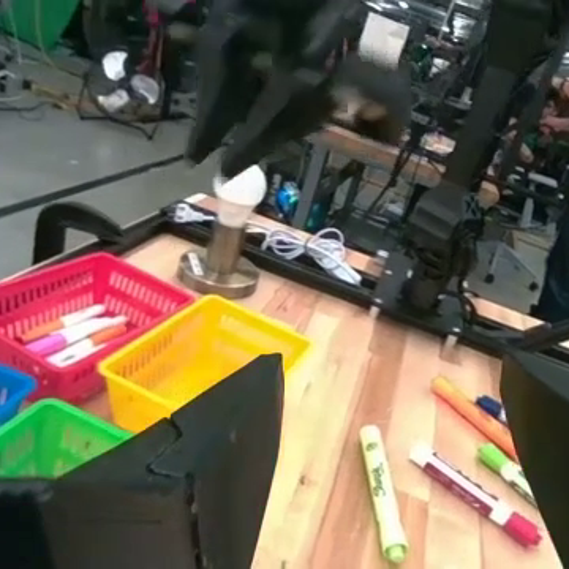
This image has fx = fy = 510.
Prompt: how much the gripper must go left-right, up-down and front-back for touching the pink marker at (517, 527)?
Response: right by 121 millimeters, down by 261 millimeters and forward by 220 millimeters

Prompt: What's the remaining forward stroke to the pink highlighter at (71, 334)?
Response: 300 millimeters

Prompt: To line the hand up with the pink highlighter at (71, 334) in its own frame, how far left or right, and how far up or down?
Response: left by 251 millimeters and down by 130 millimeters

